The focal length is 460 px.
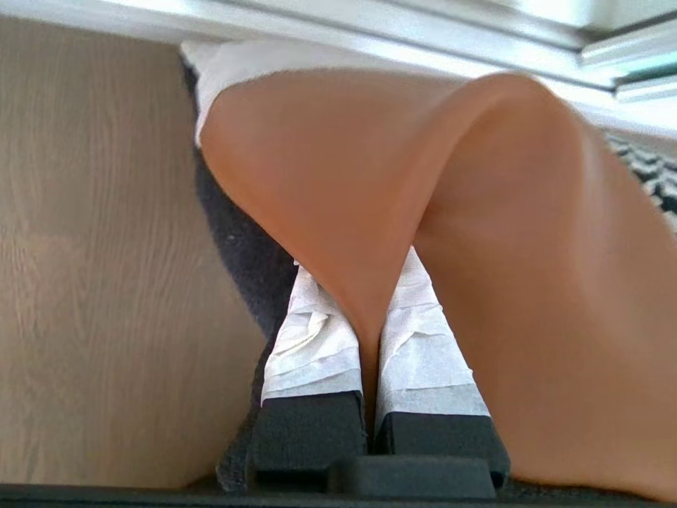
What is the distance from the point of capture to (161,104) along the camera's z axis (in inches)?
19.17

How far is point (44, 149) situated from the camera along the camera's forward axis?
45.0 centimetres

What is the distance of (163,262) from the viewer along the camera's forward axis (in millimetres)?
517

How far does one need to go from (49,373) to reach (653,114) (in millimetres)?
816

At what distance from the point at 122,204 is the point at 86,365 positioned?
0.187m

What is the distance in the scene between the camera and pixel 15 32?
1.367 feet

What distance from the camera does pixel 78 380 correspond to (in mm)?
505

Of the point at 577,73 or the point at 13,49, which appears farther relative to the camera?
the point at 577,73

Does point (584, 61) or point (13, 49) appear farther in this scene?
point (584, 61)

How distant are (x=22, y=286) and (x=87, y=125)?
0.181 metres

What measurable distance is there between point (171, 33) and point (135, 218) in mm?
195

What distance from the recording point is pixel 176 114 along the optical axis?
49.6 centimetres

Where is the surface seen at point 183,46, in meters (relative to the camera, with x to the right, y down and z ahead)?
(-0.160, -0.213, 0.470)

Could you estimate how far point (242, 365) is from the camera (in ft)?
1.910

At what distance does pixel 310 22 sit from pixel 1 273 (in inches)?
16.30

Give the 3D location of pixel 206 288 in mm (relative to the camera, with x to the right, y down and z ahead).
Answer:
(-158, 41, 543)

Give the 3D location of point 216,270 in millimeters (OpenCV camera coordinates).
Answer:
(-146, 20, 543)

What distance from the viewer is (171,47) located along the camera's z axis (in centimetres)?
47.5

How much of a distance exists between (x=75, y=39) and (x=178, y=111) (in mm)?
114

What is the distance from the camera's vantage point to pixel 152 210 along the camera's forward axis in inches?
19.79
